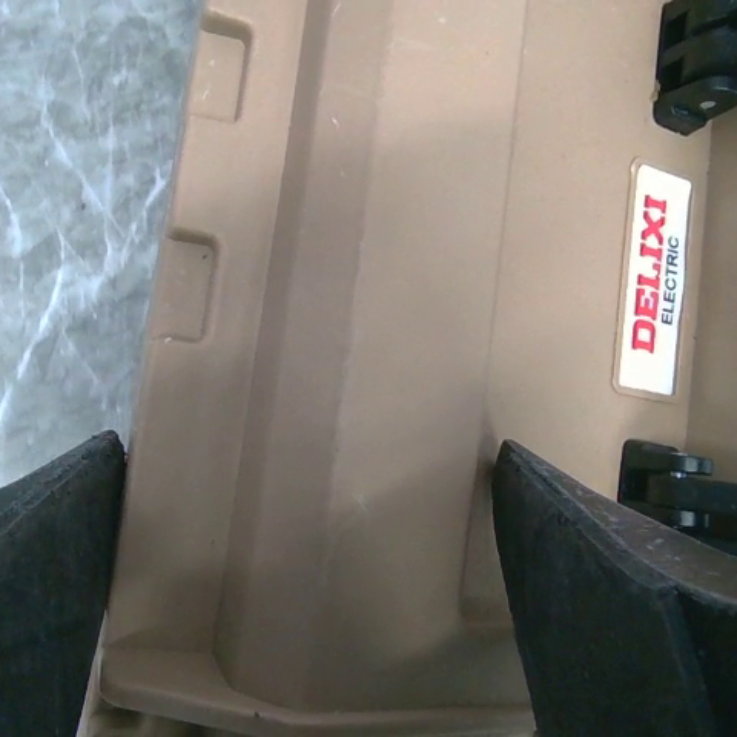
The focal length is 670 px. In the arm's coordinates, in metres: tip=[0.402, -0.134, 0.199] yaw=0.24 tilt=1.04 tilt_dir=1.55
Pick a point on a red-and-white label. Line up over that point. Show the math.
Red-and-white label: at (662, 191)
Going straight down, the gripper lands at: (315, 450)
Gap right in the picture ≈ 0.105 m
Gap up in the picture ≈ 0.075 m
Picture right, in the arm's axes = (cos(yaw), sin(yaw)) = (cos(0.24), sin(0.24)) = (0.971, 0.238)
Picture up, in the arm's axes = (-sin(yaw), cos(yaw)) = (-0.238, 0.971)
Move = gap right × picture right + gap up × picture up = 0.105 × (0.971, 0.238) + 0.075 × (-0.238, 0.971) = (0.084, 0.098) m
New position = tip + move = (0.402, -0.134) + (0.084, 0.098) = (0.486, -0.036) m
Length of the move = √(0.084² + 0.098²) = 0.129 m
Lined up to begin with (within 0.02 m)? 0.129 ≥ 0.02, so no
